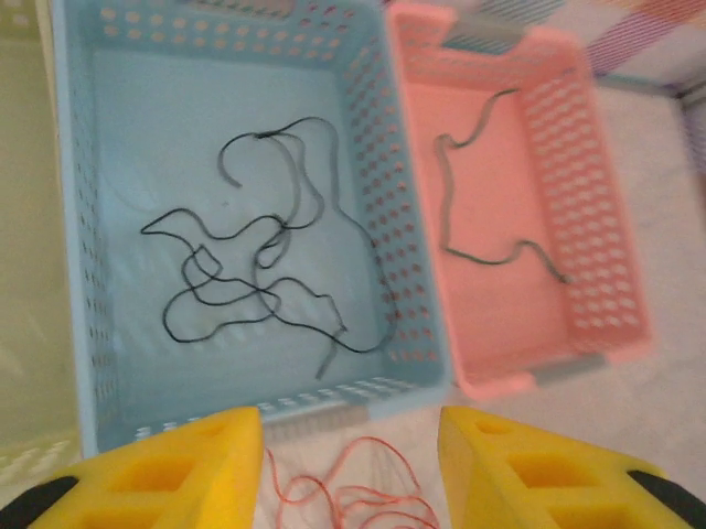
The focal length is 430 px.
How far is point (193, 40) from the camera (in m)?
0.317
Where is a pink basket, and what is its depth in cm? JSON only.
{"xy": [535, 179], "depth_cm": 44.8}
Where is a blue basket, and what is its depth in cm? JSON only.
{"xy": [162, 79], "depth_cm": 32.3}
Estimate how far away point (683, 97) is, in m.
0.627
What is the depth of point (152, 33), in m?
0.303
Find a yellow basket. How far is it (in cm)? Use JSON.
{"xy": [38, 399], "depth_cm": 25.7}
